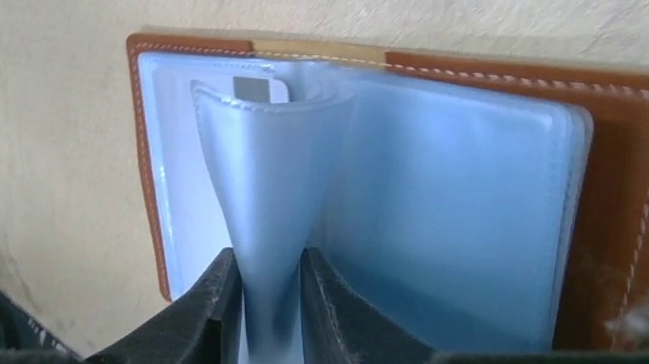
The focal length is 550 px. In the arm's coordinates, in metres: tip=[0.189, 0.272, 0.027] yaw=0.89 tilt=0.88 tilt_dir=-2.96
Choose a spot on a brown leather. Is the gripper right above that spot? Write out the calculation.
Brown leather: pixel (625, 193)
Where the gripper would land: (311, 237)
Error right in the image ≈ 0.075 m
Error up in the image ≈ 0.034 m
Image right, in the arm's axes = (cos(yaw), sin(yaw)) = (cos(0.89), sin(0.89)) = (0.629, 0.777)
Image up, in the arm's axes = (-sin(yaw), cos(yaw)) = (-0.777, 0.629)
Move = error right × image right + error up × image up = 0.075 × (0.629, 0.777) + 0.034 × (-0.777, 0.629) = (0.021, 0.080) m
New position = tip + move = (0.189, 0.272) + (0.021, 0.080) = (0.210, 0.352) m
Distance to move = √(0.021² + 0.080²) = 0.083 m
Lined up (within 0.02 m)? 0.083 ≥ 0.02, so no
